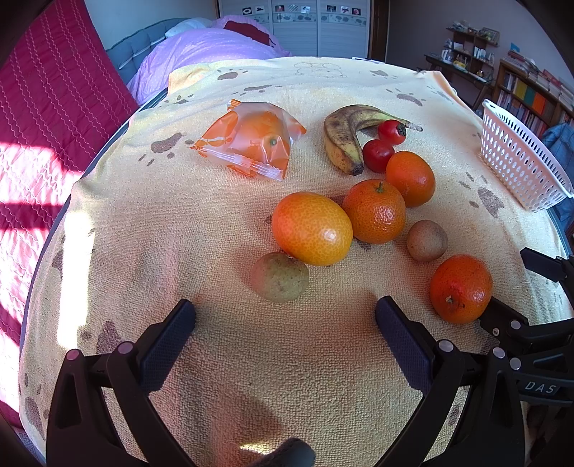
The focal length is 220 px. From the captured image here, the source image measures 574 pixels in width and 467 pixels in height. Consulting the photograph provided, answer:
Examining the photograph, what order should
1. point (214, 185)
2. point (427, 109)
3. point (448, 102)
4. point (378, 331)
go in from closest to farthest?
point (378, 331), point (214, 185), point (427, 109), point (448, 102)

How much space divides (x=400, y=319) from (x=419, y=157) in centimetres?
11.7

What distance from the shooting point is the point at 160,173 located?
0.604 ft

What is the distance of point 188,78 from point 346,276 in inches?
19.36

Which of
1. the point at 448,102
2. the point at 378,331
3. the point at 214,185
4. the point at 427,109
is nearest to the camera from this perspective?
the point at 378,331

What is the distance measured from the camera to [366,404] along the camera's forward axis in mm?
79

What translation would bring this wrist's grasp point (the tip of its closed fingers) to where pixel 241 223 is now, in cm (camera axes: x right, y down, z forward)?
(-2.9, -4.4, 1.5)

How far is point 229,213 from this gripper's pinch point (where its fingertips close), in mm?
68

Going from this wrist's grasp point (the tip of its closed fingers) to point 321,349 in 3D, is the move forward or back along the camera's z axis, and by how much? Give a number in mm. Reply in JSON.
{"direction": "back", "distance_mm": 32}

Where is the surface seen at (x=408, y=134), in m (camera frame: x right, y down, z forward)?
(0.146, -0.121, 0.210)

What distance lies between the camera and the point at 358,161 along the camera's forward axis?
0.149 meters

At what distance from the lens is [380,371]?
89 mm

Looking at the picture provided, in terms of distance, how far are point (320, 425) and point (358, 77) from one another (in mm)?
481

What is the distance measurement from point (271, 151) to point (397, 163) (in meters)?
0.089

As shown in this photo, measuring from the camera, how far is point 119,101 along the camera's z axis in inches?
25.12

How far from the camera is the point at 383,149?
0.153 m

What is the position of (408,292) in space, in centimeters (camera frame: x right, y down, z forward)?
(7.3, 3.3, 11.3)

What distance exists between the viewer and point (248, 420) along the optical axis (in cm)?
7.7

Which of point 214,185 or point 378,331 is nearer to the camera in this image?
point 378,331

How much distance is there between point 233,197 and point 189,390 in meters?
0.131

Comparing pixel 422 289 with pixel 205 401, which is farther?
pixel 422 289

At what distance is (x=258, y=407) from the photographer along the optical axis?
0.267 feet

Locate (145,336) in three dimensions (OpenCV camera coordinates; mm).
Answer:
(-57, 41, 71)

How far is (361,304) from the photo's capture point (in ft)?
0.365

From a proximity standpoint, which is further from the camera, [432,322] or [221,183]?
[221,183]

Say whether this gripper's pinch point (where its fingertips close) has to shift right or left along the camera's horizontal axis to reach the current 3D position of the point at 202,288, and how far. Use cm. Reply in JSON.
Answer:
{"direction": "left", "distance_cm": 4.7}

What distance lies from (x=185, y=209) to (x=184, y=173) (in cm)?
4.7
